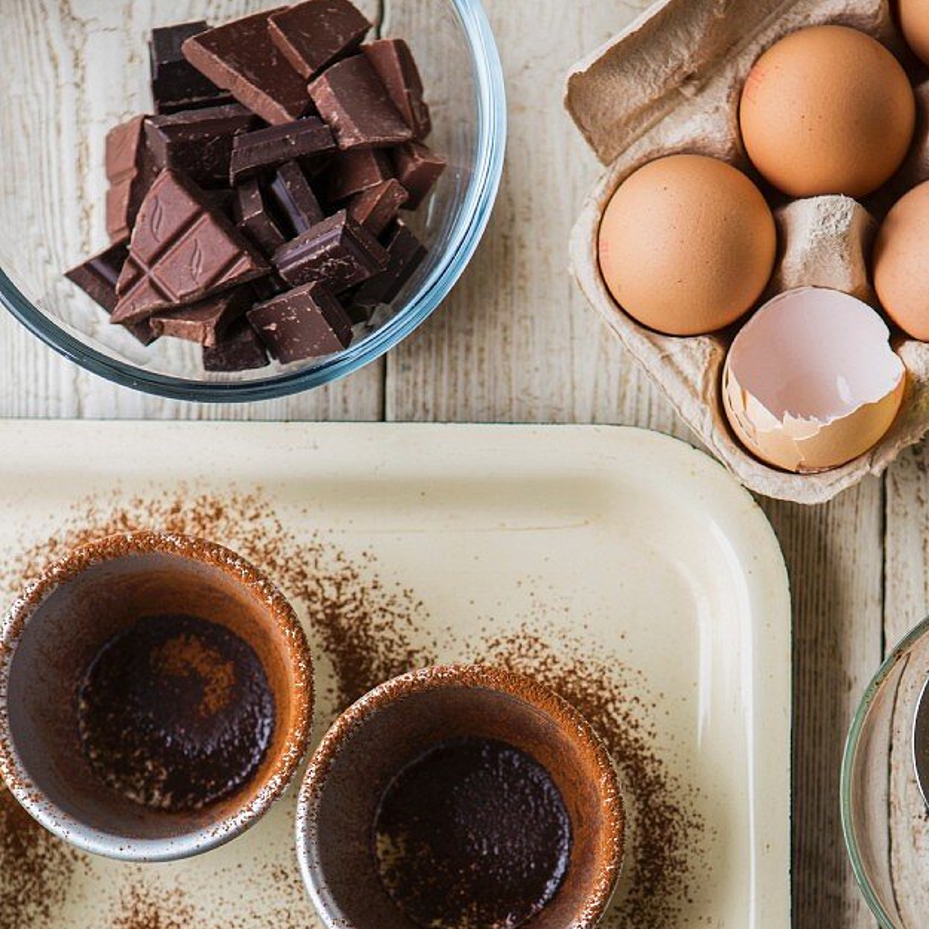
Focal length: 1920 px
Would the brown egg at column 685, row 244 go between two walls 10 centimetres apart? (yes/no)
yes
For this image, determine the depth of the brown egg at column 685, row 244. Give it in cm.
approximately 46.2 centimetres
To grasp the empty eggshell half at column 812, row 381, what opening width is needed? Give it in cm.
approximately 4.3 centimetres
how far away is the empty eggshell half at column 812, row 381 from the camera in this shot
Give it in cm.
approximately 47.9 centimetres
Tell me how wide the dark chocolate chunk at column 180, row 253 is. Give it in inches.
approximately 1.1 inches
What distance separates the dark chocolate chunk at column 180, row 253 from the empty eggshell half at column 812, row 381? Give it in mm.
approximately 160 millimetres
